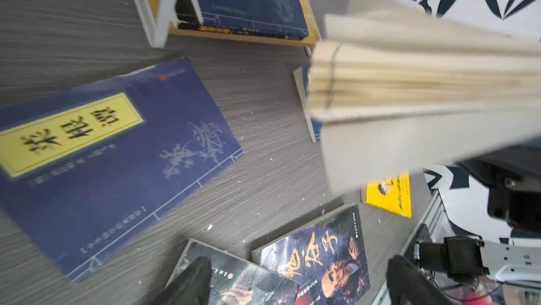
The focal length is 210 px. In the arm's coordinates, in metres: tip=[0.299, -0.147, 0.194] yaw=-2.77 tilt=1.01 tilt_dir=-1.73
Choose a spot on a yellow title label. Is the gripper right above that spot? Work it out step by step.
Yellow title label: pixel (67, 132)
Spot straight below the gripper: (190, 249)
Gap right in the picture ≈ -0.113 m
Gap up in the picture ≈ 0.090 m
Picture right, in the arm's axes = (cos(yaw), sin(yaw)) = (cos(-2.77), sin(-2.77)) = (-0.932, -0.363)
Picture up, in the arm's axes = (-sin(yaw), cos(yaw)) = (0.363, -0.932)
Move = gap right × picture right + gap up × picture up = -0.113 × (-0.932, -0.363) + 0.090 × (0.363, -0.932) = (0.138, -0.043) m
Target = tip + move = (0.299, -0.147) + (0.138, -0.043) = (0.437, -0.190) m
Length of the move = √(0.138² + (-0.043)²) = 0.145 m
Lined up (within 0.02 m)? 0.145 ≥ 0.02, so no
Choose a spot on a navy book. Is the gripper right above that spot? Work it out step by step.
Navy book: pixel (245, 1)
Spot straight below the gripper: (190, 249)
Gap right in the picture ≈ 0.006 m
Gap up in the picture ≈ 0.278 m
Picture right, in the arm's axes = (cos(yaw), sin(yaw)) = (cos(-2.77), sin(-2.77)) = (-0.932, -0.363)
Picture up, in the arm's axes = (-sin(yaw), cos(yaw)) = (0.363, -0.932)
Move = gap right × picture right + gap up × picture up = 0.006 × (-0.932, -0.363) + 0.278 × (0.363, -0.932) = (0.095, -0.261) m
Target = tip + move = (0.299, -0.147) + (0.095, -0.261) = (0.394, -0.408) m
Length of the move = √(0.095² + (-0.261)²) = 0.278 m
Lined up (within 0.02 m)? 0.278 ≥ 0.02, so no
